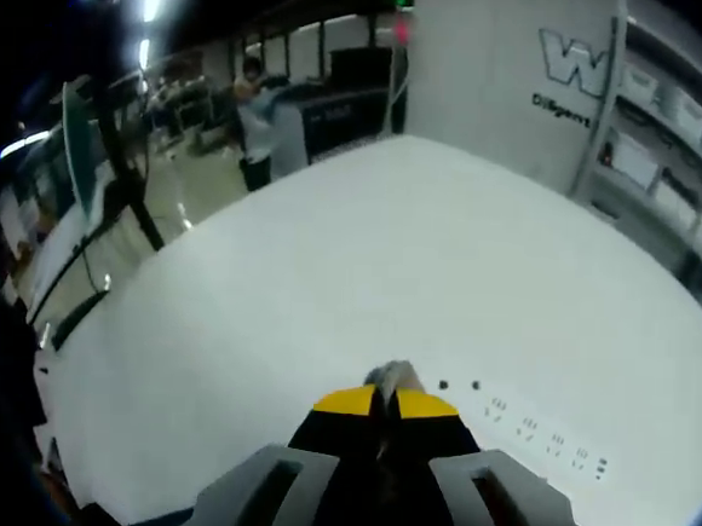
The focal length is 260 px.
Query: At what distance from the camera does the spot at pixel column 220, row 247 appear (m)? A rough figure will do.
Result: 0.38 m
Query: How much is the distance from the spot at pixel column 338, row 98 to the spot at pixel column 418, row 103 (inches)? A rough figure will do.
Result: 31 in
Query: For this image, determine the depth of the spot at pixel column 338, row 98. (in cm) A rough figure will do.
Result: 173 cm
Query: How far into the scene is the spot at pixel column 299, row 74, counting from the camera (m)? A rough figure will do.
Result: 3.35 m
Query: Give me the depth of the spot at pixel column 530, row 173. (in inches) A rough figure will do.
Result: 69 in
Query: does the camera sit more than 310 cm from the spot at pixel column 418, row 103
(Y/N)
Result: N
